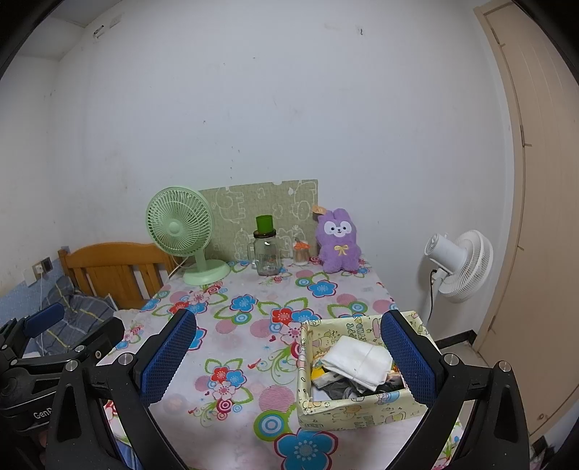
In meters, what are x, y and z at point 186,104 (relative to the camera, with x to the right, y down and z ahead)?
(-0.377, -0.535, 0.642)

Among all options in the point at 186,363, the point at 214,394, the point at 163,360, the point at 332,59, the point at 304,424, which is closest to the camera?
the point at 163,360

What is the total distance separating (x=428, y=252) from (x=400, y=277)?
8.03 inches

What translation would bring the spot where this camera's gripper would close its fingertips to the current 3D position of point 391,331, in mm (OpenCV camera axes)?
(49, 5, -34)

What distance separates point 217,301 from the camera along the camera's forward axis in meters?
0.59

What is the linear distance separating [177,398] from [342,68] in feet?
3.40

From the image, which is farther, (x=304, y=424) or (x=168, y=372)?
(x=304, y=424)

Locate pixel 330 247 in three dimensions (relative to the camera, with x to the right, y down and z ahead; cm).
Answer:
(13.4, 0.0, 69.4)

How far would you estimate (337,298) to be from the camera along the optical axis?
22.23 inches

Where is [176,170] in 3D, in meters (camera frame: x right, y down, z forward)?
(-0.420, -0.293, 0.734)

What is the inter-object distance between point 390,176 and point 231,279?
67.2cm

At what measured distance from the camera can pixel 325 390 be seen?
28.1cm

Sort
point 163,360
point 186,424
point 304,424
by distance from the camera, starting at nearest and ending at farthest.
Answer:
1. point 163,360
2. point 304,424
3. point 186,424

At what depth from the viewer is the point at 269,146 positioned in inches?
27.94

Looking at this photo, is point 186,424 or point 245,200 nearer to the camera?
point 186,424

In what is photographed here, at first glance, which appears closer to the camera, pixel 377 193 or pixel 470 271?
pixel 470 271

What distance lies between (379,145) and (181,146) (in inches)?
28.64

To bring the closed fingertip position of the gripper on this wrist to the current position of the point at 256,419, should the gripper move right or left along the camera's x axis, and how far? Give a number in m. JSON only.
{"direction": "left", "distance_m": 0.048}

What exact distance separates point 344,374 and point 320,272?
47.3cm

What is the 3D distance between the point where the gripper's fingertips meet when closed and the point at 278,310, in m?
0.42

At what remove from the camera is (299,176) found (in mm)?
746

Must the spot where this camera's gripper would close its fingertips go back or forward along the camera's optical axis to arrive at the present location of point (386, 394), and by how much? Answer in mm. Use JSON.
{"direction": "forward", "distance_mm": 63}

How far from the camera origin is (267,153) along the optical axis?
2.361ft

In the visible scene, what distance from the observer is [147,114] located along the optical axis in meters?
0.64

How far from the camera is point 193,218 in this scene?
1.893ft

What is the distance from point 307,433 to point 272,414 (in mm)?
64

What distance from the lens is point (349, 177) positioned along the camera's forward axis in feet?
2.43
